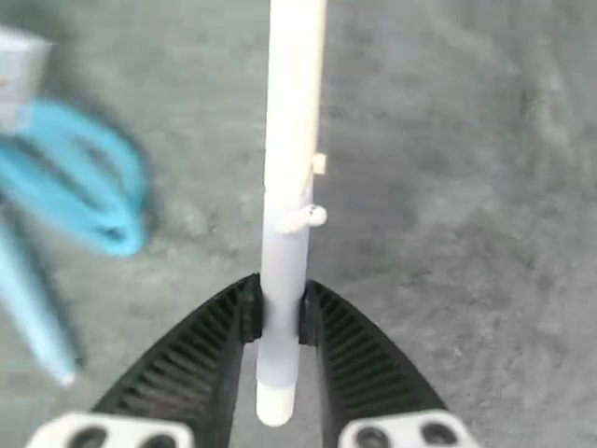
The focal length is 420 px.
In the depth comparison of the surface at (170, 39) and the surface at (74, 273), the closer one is the surface at (170, 39).
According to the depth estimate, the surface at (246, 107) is 0.151 metres from the camera.
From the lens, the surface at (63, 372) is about 0.179 metres away.
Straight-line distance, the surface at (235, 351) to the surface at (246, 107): 0.087 metres.
